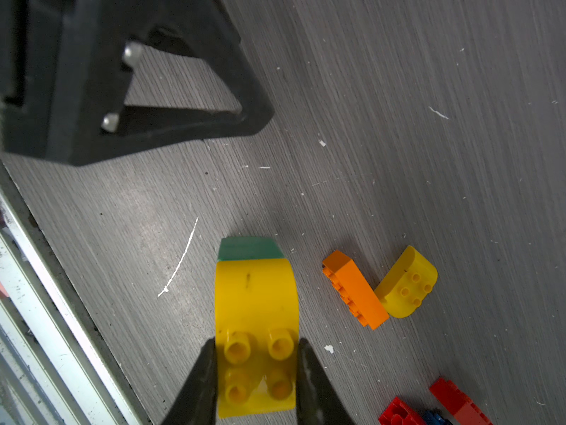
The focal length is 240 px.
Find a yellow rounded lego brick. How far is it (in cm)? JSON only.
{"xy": [257, 302], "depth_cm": 9.0}
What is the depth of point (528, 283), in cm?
25.1
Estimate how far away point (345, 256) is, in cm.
20.6
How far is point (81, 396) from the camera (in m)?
0.228
